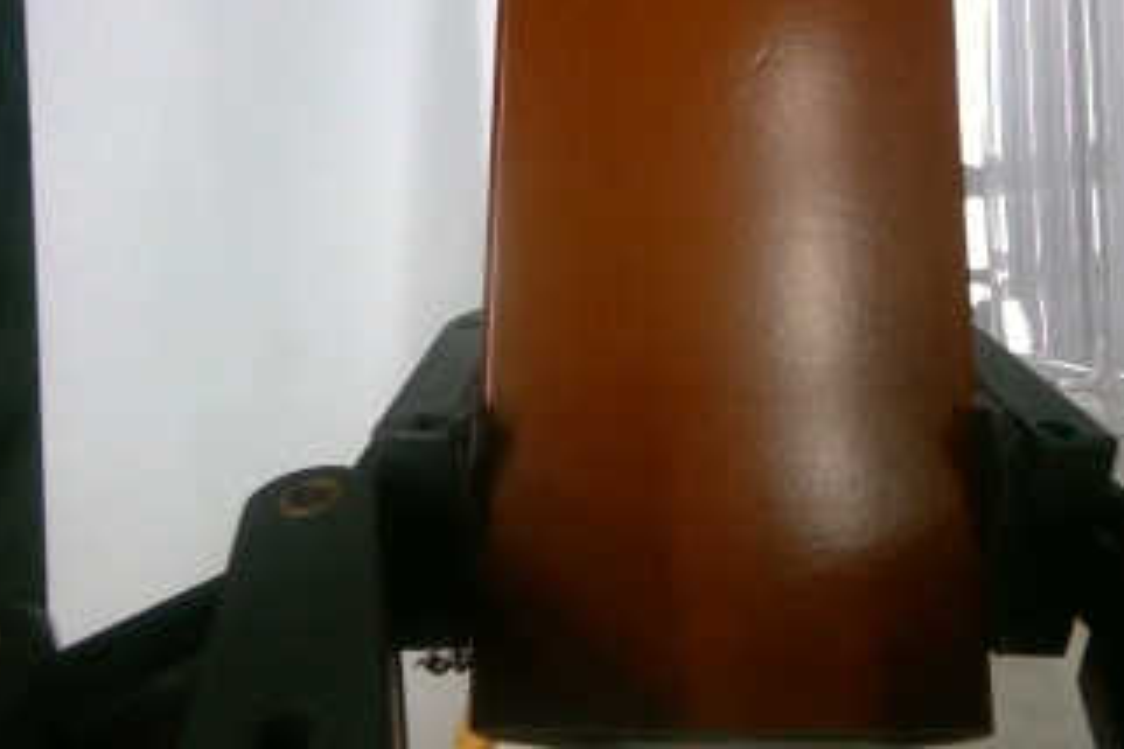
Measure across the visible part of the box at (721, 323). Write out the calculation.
Real size: about 5.1 cm
Edges: (488, 323), (968, 323)
Apparent size = 968 - 488 = 480 px
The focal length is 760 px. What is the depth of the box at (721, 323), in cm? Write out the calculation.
Distance = focal length * real size / apparent size = 760 * 5.1 / 480 = 8.1 cm
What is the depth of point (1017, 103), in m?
0.222
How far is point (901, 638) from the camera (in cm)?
7.8
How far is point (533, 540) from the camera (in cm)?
8.0
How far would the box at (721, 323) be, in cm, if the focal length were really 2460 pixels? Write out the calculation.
Distance = focal length * real size / apparent size = 2460 * 5.1 / 480 = 26.1 cm
